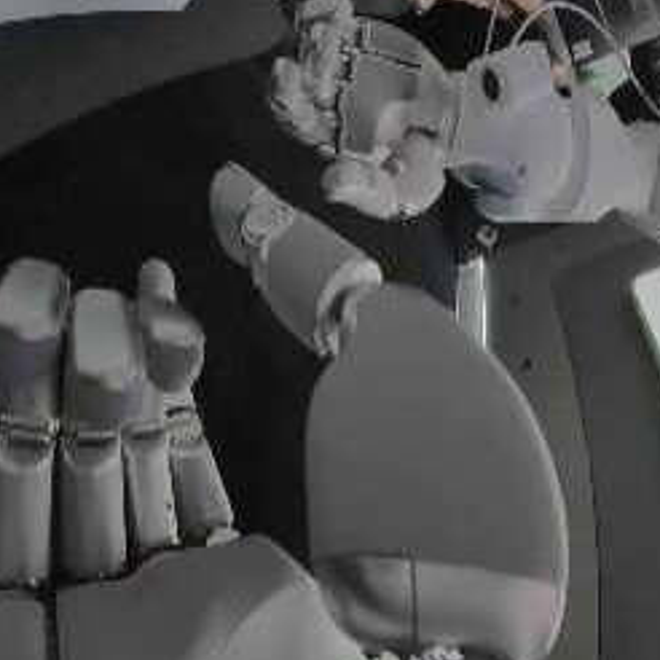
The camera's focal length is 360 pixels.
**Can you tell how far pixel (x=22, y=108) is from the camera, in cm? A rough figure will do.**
Depth: 19 cm.

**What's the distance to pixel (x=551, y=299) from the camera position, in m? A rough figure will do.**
It's about 2.16 m away.

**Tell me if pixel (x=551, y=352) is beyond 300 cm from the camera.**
No

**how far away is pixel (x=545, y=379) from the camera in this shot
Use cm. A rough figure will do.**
I'd say 186 cm.

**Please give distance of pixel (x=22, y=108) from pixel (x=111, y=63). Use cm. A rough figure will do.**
roughly 10 cm

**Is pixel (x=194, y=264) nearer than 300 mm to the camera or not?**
No

